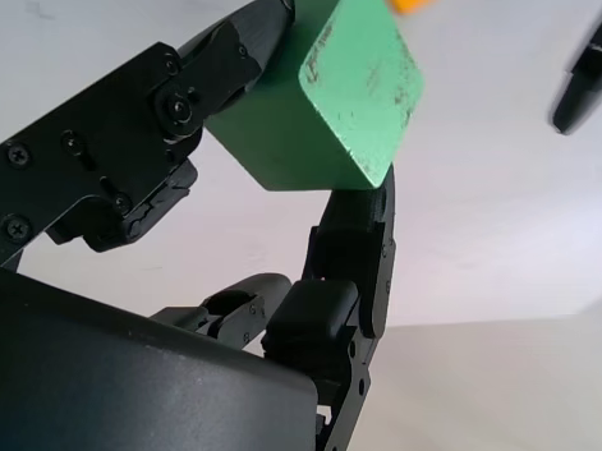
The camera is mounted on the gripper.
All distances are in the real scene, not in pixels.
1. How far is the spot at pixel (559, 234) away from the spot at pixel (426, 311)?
18.4 centimetres.
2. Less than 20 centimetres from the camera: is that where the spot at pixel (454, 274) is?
No.
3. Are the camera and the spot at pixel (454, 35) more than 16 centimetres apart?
Yes.
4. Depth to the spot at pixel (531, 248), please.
56.1 centimetres.
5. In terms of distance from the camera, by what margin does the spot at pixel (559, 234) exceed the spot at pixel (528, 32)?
20.3 centimetres.
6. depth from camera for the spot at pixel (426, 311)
64.9 centimetres.
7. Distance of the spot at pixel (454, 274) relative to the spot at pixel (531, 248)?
8.5 centimetres.
